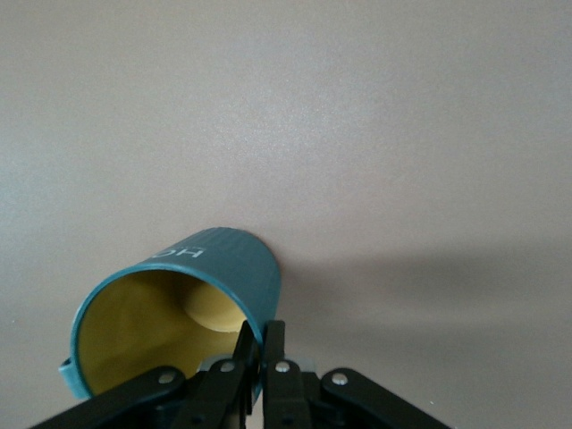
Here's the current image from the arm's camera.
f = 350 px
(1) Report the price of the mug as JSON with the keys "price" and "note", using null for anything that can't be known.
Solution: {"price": null, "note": "The mug's price can't be told from the photo."}
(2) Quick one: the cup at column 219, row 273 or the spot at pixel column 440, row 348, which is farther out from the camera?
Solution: The spot at pixel column 440, row 348.
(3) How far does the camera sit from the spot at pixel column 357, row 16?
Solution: 21.2cm.
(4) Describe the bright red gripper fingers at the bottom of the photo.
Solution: The gripper fingers are black rather than red, with small metallic screws on them.
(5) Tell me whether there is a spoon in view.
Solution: No, there's no spoon.
